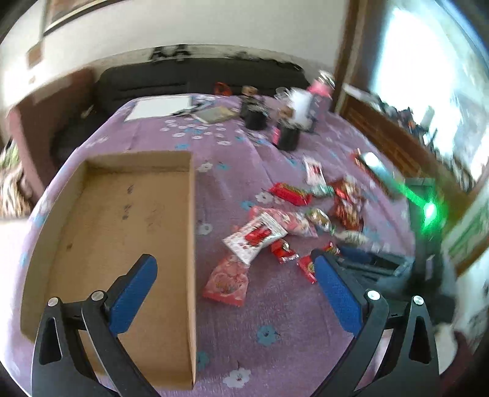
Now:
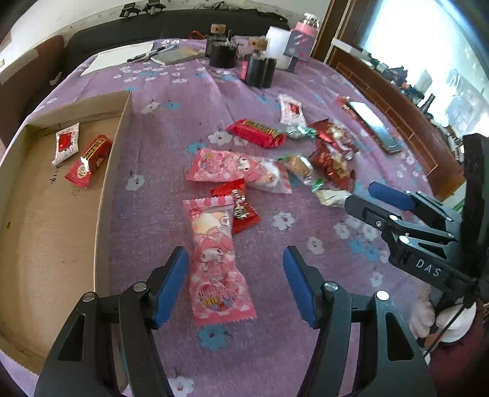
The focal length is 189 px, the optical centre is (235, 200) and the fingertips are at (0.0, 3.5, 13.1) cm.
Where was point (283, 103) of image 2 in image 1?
[307, 165]
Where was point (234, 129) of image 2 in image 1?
[275, 191]
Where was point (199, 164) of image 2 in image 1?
[254, 218]
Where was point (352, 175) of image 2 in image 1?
[361, 222]
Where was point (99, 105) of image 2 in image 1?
[162, 159]
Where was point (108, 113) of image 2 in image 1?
[169, 167]
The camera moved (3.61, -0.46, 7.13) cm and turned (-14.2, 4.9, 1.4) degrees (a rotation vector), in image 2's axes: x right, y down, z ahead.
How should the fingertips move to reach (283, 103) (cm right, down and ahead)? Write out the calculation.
In image 1: (307, 165)
Lens distortion: too large to triangulate
Depth ≈ 26.8 cm
Right of the camera ≈ 7.6 cm
Down from the camera ≈ -15.5 cm
Offset = (right, down, depth) − fingertips = (7.6, -15.5, 26.8) − (0.0, 3.5, 13.1) = (7.6, -19.0, 13.7) cm
Between the fingers? no
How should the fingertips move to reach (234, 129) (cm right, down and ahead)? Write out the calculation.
In image 1: (275, 191)
Lens distortion: small
With the camera's turn undone = (275, 191) rotated by (14.2, -4.9, -1.4) degrees = (259, 142)
Parallax in x = 259 − 234 = 25 px
Pixels from centre = 259 − 235 = 24 px
Depth = (focal length × move right − pixels from centre × move ahead) / parallax = (189 × 3.61 − 24 × 7.13) / 25 = (682.29 − 171.12) / 25 = 511.17 / 25 = 20.4 cm
Right of the camera ≈ -0.1 cm
Down from the camera ≈ -8.1 cm
Offset = (right, down, depth) − fingertips = (-0.1, -8.1, 20.4) − (0.0, 3.5, 13.1) = (-0.1, -11.6, 7.3) cm
Between the fingers? no
